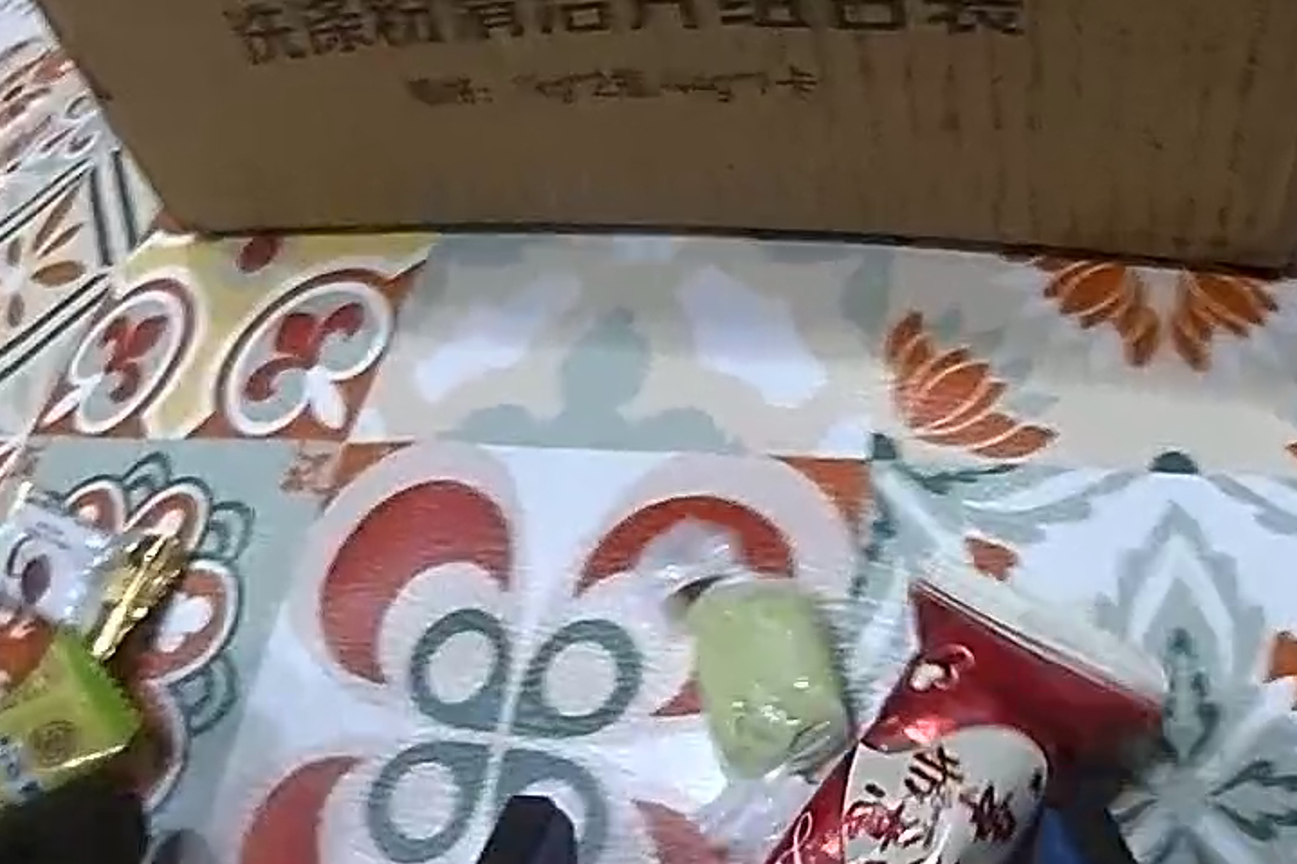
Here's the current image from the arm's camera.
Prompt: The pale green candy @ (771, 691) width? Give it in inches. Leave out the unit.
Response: 0.7

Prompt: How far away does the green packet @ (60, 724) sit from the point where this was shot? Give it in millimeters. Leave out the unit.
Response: 148

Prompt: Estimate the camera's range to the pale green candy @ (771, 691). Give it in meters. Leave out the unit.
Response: 0.145

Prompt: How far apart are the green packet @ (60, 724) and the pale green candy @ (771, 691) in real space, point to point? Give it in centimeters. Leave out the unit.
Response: 11.6

